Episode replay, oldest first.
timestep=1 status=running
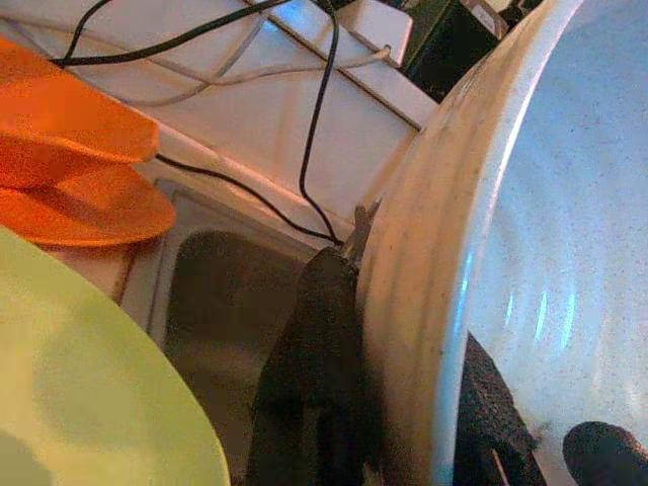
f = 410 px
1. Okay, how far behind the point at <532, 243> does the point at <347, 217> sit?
Around 0.443 metres
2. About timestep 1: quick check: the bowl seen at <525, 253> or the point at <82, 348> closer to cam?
The bowl seen at <525, 253>
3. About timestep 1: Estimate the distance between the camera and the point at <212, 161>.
Around 0.502 metres
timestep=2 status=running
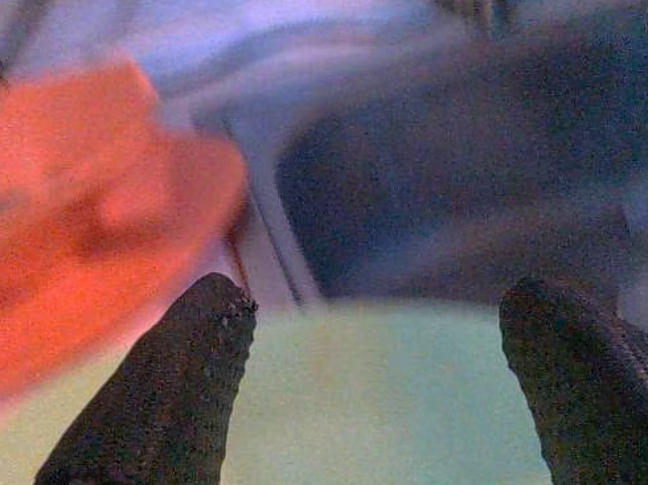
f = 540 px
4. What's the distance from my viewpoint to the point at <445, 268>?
Around 0.481 metres
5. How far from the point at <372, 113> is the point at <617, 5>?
Around 0.235 metres
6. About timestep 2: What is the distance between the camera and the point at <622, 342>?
Around 0.072 metres
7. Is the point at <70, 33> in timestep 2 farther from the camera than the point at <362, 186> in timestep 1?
Nope
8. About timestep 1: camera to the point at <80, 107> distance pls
Around 0.337 metres
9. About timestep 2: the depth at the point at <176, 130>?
Around 0.383 metres
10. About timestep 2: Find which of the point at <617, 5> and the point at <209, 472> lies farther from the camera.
The point at <617, 5>
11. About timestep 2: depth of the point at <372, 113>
Around 0.405 metres
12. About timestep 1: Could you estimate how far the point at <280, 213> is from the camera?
Around 0.544 metres
